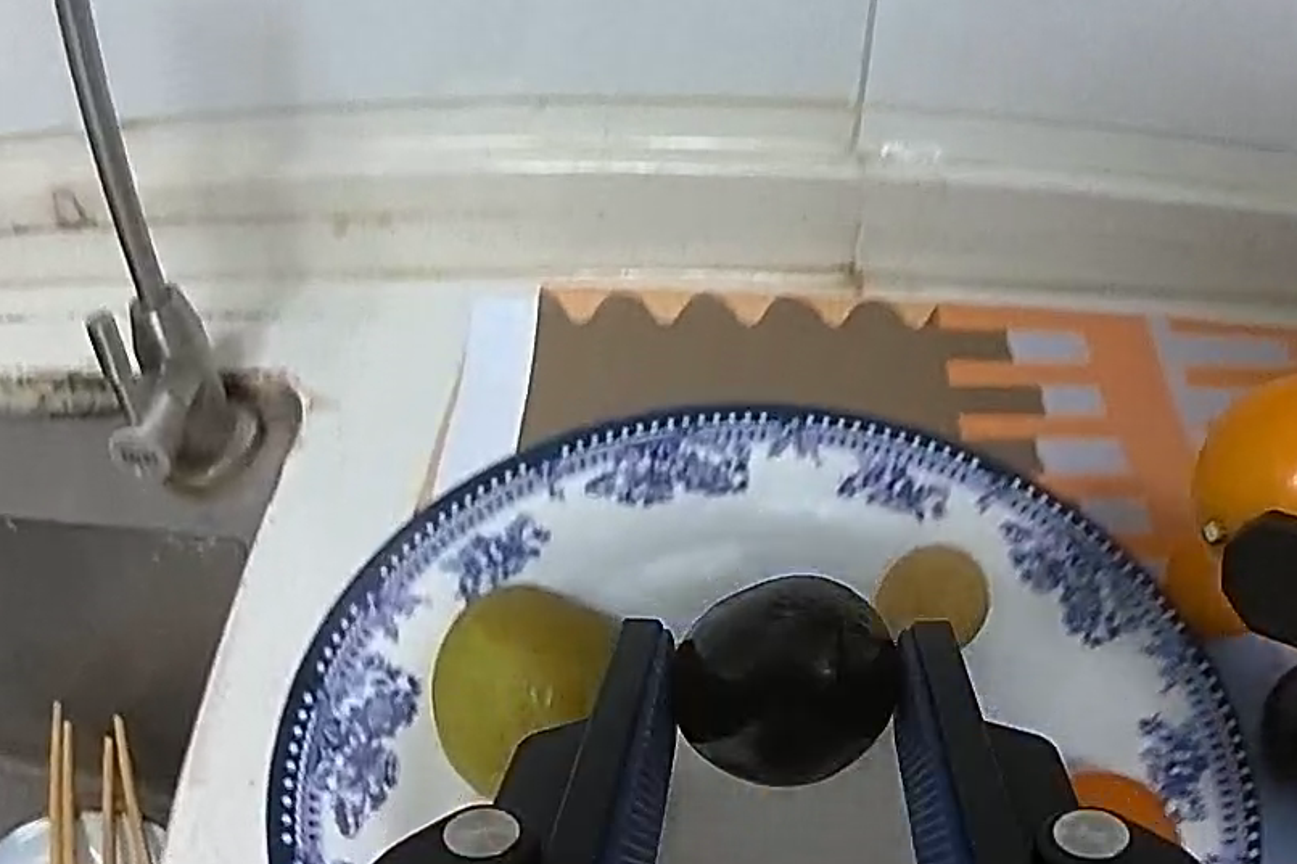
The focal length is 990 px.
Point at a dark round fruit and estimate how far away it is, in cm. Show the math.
Location: (789, 715)
Opposite edges: (690, 744), (880, 621)
Apparent size = √((880 - 690)² + (744 - 621)²) = 226 px
Real size ≈ 2.7 cm
Depth = focal length × real size / apparent size = 990 × 2.7 / 226 = 11.8 cm
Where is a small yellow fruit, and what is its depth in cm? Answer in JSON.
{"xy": [934, 594], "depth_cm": 22.6}
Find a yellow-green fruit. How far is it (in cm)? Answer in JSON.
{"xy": [515, 682], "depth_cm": 17.4}
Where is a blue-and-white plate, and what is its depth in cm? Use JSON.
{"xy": [346, 707], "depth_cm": 19.9}
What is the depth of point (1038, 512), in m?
0.26
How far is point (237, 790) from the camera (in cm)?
19.2
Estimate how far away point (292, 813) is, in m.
0.18
